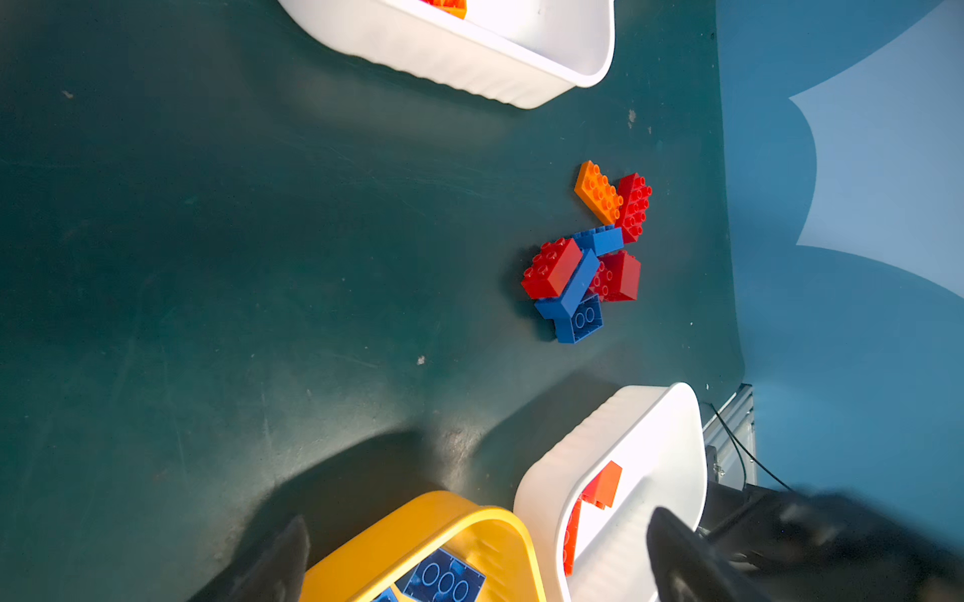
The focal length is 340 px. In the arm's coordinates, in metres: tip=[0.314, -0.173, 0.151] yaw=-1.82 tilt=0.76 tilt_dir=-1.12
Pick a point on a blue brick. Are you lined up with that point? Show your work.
Blue brick: at (554, 308)
Spot straight below the gripper: (338, 415)
Error right in the picture ~ 0.174 m
Error up in the picture ~ 0.064 m
Picture right, in the arm's axes = (cos(yaw), sin(yaw)) = (cos(-1.82), sin(-1.82)) = (-0.247, -0.969)
Picture up, in the arm's axes = (-sin(yaw), cos(yaw)) = (0.969, -0.247)
Move = error right * picture right + error up * picture up = 0.174 * (-0.247, -0.969) + 0.064 * (0.969, -0.247) = (0.019, -0.184) m
Goal = tip + move = (0.314, -0.173) + (0.019, -0.184) = (0.333, -0.357) m
Length of the move = sqrt(0.019**2 + (-0.184)**2) = 0.185 m
Lined up (within 0.02 m)? 0.185 >= 0.02, so no
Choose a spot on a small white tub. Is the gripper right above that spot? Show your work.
Small white tub: at (610, 567)
Spot straight below the gripper: (338, 415)
Error right in the picture ~ 0.268 m
Error up in the picture ~ -0.188 m
Picture right, in the arm's axes = (cos(yaw), sin(yaw)) = (cos(-1.82), sin(-1.82)) = (-0.247, -0.969)
Picture up, in the arm's axes = (-sin(yaw), cos(yaw)) = (0.969, -0.247)
Move = error right * picture right + error up * picture up = 0.268 * (-0.247, -0.969) + (-0.188) * (0.969, -0.247) = (-0.248, -0.213) m
Goal = tip + move = (0.314, -0.173) + (-0.248, -0.213) = (0.066, -0.386) m
Length of the move = sqrt((-0.248)**2 + (-0.213)**2) = 0.327 m
Lined up (within 0.02 m)? 0.327 >= 0.02, so no
